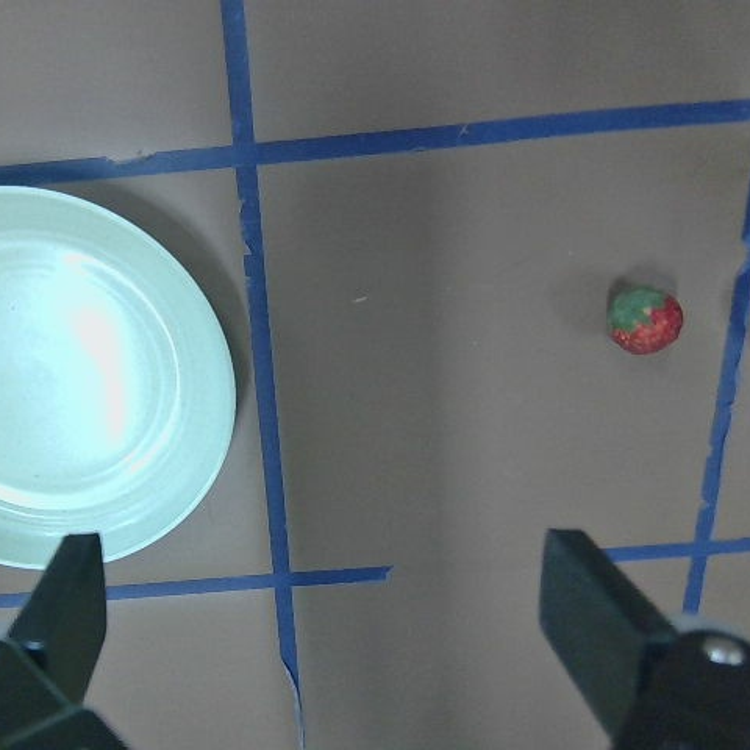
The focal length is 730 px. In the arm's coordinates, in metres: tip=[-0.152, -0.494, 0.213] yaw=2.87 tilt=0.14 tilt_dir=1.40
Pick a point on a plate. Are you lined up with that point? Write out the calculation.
Plate: pixel (28, 382)
Spot straight below the gripper: (294, 304)
Gap right in the picture: about -0.134 m
Gap up in the picture: about -0.036 m
Picture right, in the arm's axes = (cos(yaw), sin(yaw)) = (cos(2.87), sin(2.87)) = (-0.963, 0.268)
Picture up, in the arm's axes = (-sin(yaw), cos(yaw)) = (-0.268, -0.963)
Move = gap right * picture right + gap up * picture up = -0.134 * (-0.963, 0.268) + (-0.036) * (-0.268, -0.963) = (0.139, -0.001) m
New position = tip + move = (-0.152, -0.494) + (0.139, -0.001) = (-0.013, -0.495) m
Length of the move = sqrt(0.139^2 + (-0.001)^2) = 0.139 m
Lined up (within 0.02 m)? 0.139 >= 0.02, so no
